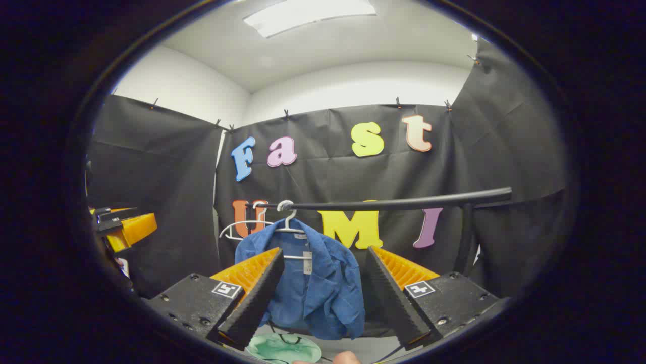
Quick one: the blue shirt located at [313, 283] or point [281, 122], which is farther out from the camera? point [281, 122]
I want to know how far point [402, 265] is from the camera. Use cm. 10.1 centimeters
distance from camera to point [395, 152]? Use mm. 836 millimeters
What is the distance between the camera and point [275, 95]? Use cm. 168.8 centimeters
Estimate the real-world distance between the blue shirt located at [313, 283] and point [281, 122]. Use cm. 110.2 centimeters
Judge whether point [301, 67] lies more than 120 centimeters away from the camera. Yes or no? yes
